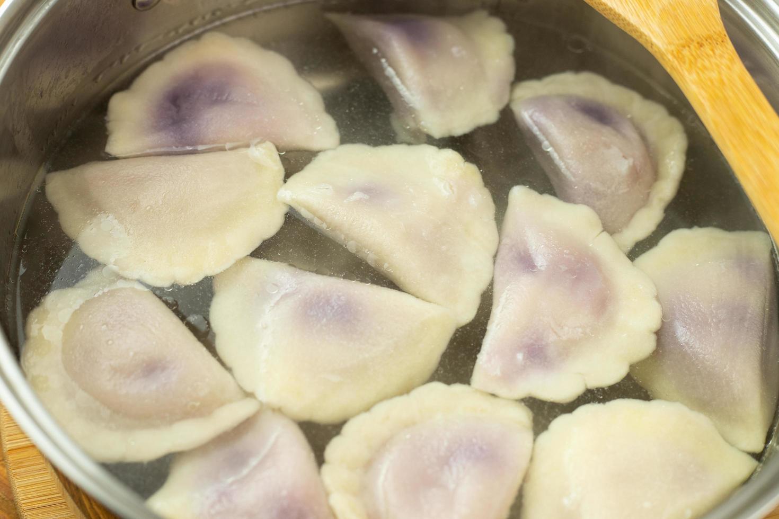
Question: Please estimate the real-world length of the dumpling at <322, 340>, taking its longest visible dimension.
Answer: 78 mm

